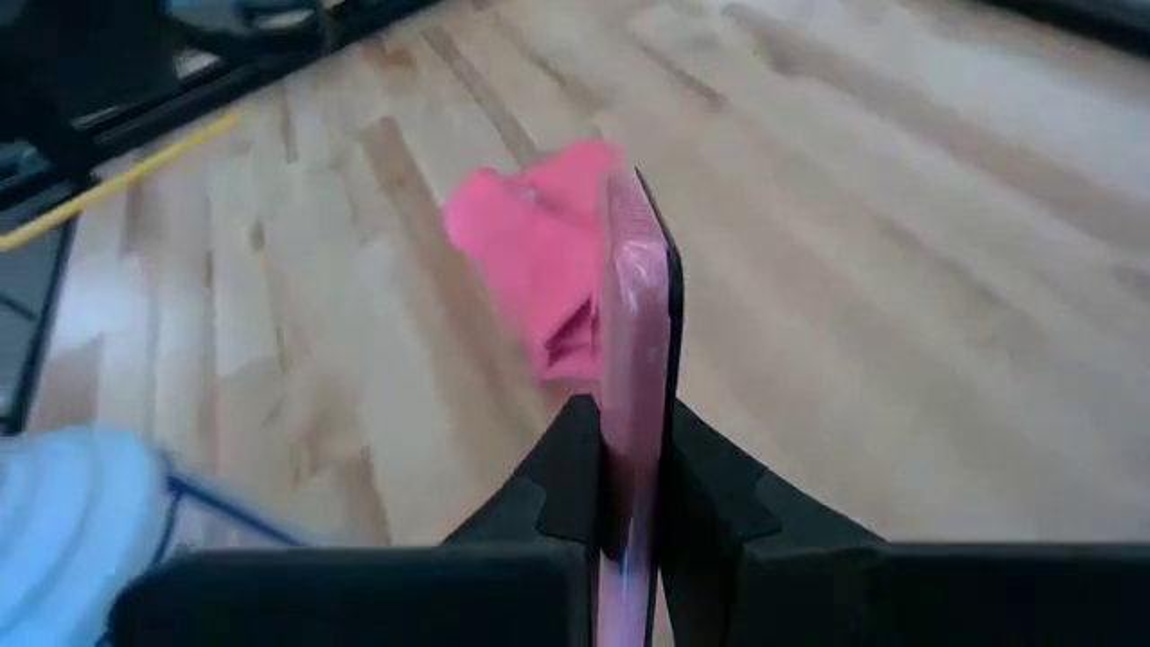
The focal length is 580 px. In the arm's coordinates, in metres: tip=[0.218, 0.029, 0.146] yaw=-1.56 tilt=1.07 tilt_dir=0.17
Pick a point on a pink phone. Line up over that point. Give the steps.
Pink phone: pixel (633, 324)
Spot straight below the gripper: (711, 616)
Error right in the image ≈ 0.009 m (as if seen from straight overhead; perspective puts the point's pixel left of the landing spot)
Error up in the image ≈ -0.011 m (as if seen from straight overhead; perspective puts the point's pixel above the landing spot)
Image right, in the arm's axes = (cos(yaw), sin(yaw)) = (cos(-1.56), sin(-1.56)) = (0.011, -1.000)
Image up, in the arm's axes = (-sin(yaw), cos(yaw)) = (1.000, 0.011)
Move = error right * image right + error up * image up = 0.009 * (0.011, -1.000) + (-0.011) * (1.000, 0.011) = (-0.011, -0.009) m
Goal = tip + move = (0.218, 0.029) + (-0.011, -0.009) = (0.207, 0.020) m
Distance to move = sqrt((-0.011)^2 + (-0.009)^2) = 0.014 m
Lined up to begin with (within 0.02 m)? 0.014 < 0.02, so yes
